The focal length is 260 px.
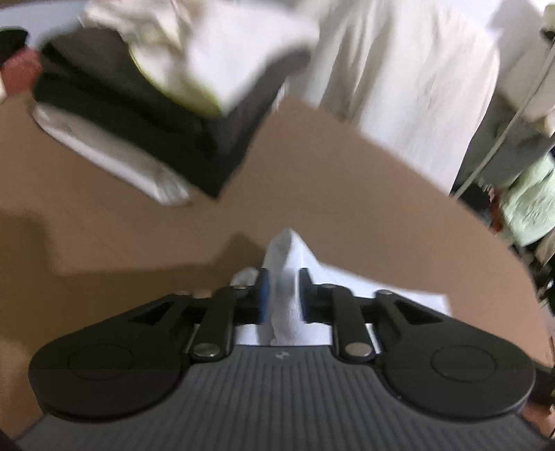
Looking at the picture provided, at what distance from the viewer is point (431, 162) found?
0.654 meters

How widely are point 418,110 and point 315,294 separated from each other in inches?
27.25

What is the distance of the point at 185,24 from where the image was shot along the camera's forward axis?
0.147 metres

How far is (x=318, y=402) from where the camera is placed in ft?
0.150

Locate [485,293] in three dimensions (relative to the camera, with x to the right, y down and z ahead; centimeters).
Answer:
(38.9, 13.1, 37.0)

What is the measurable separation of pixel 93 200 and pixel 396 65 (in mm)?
695

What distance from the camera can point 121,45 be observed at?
14.2 cm

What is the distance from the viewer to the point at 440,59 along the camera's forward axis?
51.2cm

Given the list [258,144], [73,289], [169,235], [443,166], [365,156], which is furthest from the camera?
[443,166]

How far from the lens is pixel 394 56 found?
516 mm

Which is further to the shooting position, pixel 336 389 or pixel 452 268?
pixel 452 268

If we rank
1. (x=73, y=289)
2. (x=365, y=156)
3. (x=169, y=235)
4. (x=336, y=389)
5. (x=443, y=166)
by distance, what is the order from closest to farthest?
(x=336, y=389) → (x=73, y=289) → (x=169, y=235) → (x=365, y=156) → (x=443, y=166)

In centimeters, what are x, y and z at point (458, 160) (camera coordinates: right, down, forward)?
(53.4, -19.5, 63.8)

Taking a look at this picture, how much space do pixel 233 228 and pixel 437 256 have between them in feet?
1.085

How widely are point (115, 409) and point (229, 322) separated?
0.154 feet

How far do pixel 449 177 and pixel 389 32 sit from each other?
459mm

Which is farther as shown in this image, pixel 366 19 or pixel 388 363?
pixel 366 19

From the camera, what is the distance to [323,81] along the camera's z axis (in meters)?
0.640

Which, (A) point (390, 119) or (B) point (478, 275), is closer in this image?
(B) point (478, 275)

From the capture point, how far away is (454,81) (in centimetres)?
53.2

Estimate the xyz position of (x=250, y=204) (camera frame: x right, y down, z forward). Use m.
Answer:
(-0.032, -0.021, 0.263)

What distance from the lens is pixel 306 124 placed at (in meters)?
0.465

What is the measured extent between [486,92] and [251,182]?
0.780m
